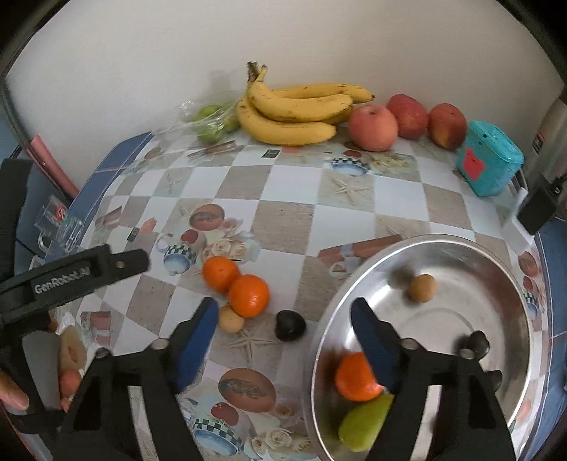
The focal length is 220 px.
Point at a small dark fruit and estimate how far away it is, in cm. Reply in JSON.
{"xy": [290, 324], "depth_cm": 16.1}
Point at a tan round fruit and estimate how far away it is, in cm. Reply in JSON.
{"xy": [422, 290], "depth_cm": 15.2}
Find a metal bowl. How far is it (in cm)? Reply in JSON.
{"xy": [455, 265], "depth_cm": 15.8}
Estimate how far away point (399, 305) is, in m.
0.166
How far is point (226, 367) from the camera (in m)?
0.167
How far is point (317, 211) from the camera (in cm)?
23.0
